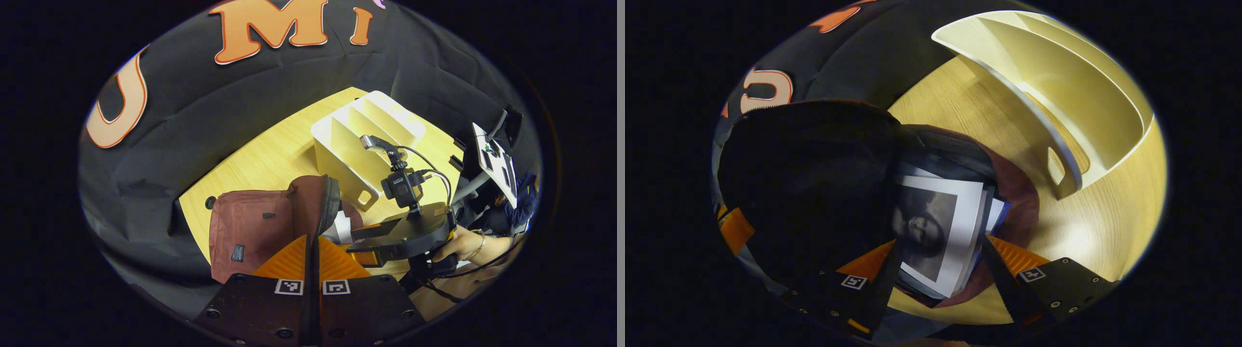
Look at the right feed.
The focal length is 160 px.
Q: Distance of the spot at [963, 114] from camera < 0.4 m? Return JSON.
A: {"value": true}
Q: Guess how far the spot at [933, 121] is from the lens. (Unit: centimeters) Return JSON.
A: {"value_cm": 32.5}
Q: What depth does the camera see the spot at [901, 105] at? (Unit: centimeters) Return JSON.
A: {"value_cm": 44.4}
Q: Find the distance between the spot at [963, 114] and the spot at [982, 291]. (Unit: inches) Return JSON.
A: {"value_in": 14.6}
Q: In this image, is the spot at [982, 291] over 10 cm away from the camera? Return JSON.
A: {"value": true}
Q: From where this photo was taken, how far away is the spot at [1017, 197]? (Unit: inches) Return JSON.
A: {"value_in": 7.3}
